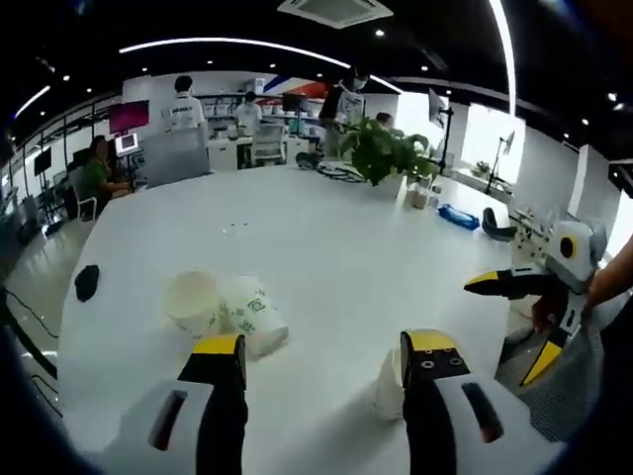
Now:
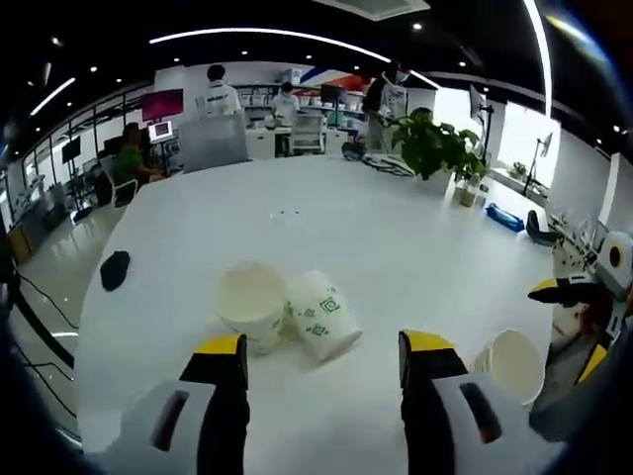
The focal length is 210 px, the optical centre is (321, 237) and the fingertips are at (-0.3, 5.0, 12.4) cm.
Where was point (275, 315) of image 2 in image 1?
[209, 314]
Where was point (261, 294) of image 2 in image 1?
[199, 296]
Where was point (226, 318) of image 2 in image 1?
[173, 317]
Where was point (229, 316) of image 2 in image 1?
[174, 315]
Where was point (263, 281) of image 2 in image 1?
[200, 285]
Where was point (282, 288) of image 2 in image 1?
[216, 291]
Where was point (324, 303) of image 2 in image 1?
[252, 303]
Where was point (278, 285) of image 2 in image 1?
[212, 288]
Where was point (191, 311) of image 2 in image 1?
[152, 315]
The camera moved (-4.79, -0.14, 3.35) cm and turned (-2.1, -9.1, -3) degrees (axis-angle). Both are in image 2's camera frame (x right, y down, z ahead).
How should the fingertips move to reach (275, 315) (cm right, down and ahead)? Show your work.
In image 1: (209, 314)
Lens distortion: too large to triangulate
Estimated depth: about 17.1 cm
Right of the camera: about -4.0 cm
Down from the camera: about 6.8 cm
From the fingertips = (right, down, depth) - fingertips = (-4.0, 6.8, 17.1) - (-0.3, 5.0, 12.4) = (-3.7, 1.8, 4.7) cm
Is that point where the fingertips would close? no
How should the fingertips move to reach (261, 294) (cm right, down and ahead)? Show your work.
In image 1: (199, 296)
Lens distortion: too large to triangulate
Estimated depth: about 17.9 cm
Right of the camera: about -5.4 cm
Down from the camera: about 5.2 cm
From the fingertips = (right, down, depth) - fingertips = (-5.4, 5.2, 17.9) - (-0.3, 5.0, 12.4) = (-5.1, 0.2, 5.5) cm
Is that point where the fingertips would close? no
